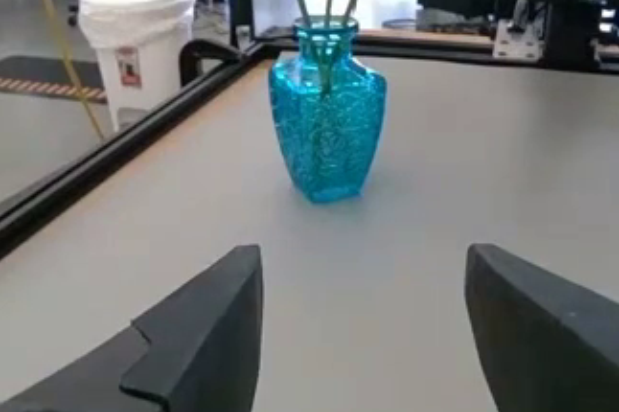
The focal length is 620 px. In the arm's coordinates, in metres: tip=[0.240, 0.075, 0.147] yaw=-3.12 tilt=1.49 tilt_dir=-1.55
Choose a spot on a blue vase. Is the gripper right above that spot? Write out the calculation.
Blue vase: pixel (328, 110)
Spot straight below the gripper: below the image
Error right in the image ~ 0.001 m
Error up in the image ~ 0.315 m
Image right, in the arm's axes = (cos(yaw), sin(yaw)) = (cos(-3.12), sin(-3.12)) = (-1.000, -0.022)
Image up, in the arm's axes = (-sin(yaw), cos(yaw)) = (0.022, -1.000)
Move = error right * image right + error up * image up = 0.001 * (-1.000, -0.022) + 0.315 * (0.022, -1.000) = (0.006, -0.315) m
Target = tip + move = (0.240, 0.075) + (0.006, -0.315) = (0.246, -0.240) m
Distance to move = sqrt(0.006**2 + (-0.315)**2) = 0.315 m
Lined up (within 0.02 m)? 0.315 >= 0.02, so no
